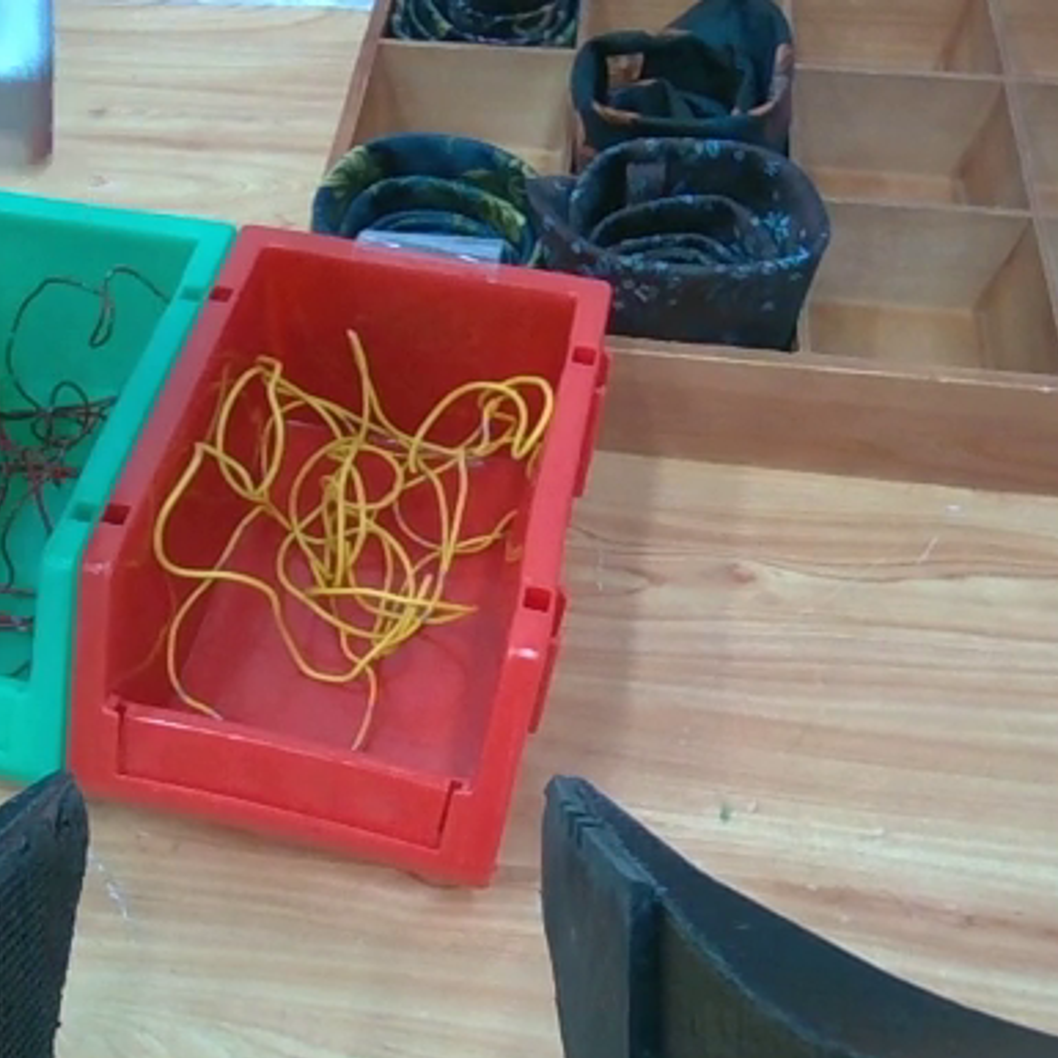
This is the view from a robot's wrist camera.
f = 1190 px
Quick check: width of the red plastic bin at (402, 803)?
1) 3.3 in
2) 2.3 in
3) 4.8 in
3) 4.8 in
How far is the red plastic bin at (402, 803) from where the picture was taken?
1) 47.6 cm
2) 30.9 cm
2) 30.9 cm
